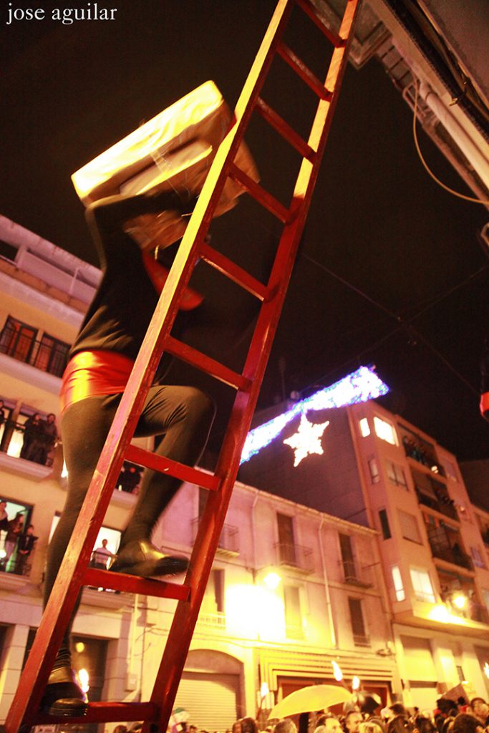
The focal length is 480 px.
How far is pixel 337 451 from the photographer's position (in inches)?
965

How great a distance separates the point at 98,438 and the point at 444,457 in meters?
30.7

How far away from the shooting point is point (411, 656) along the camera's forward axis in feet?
68.0

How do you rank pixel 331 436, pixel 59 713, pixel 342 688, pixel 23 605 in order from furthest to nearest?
pixel 331 436
pixel 23 605
pixel 342 688
pixel 59 713

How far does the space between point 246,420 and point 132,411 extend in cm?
57

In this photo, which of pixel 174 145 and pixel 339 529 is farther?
pixel 339 529

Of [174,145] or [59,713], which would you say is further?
[174,145]

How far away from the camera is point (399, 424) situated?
1041 inches

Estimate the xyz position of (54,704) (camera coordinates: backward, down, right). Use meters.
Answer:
(-1.50, 1.05, -0.59)

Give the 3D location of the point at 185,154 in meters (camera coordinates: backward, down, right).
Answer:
(-2.46, -1.08, -0.30)

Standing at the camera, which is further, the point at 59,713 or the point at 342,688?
the point at 342,688

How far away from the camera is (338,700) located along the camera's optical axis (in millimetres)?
5867

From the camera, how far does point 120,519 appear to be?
44.3ft

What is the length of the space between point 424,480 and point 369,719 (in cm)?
2187

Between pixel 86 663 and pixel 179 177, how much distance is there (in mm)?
12963

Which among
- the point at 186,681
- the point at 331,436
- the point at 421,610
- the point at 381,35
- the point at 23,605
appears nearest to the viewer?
the point at 381,35

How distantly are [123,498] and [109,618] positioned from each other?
9.84ft

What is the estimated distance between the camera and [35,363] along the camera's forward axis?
45.4 ft

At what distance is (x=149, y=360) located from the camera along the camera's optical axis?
187 cm

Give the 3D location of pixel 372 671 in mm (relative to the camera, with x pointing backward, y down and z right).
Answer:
(-18375, 11578, 4870)

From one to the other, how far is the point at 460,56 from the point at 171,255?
3278 millimetres

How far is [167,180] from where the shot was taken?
2.36m

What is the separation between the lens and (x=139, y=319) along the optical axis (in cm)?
243
